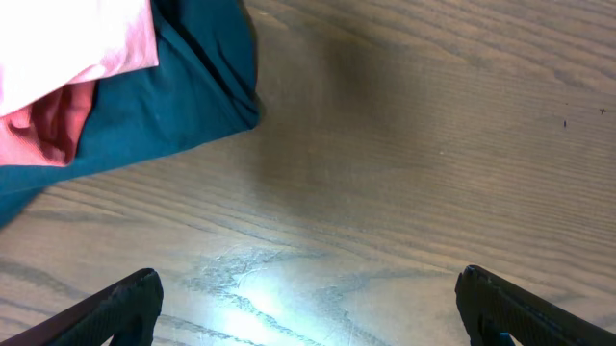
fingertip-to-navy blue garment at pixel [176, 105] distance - 16 cm
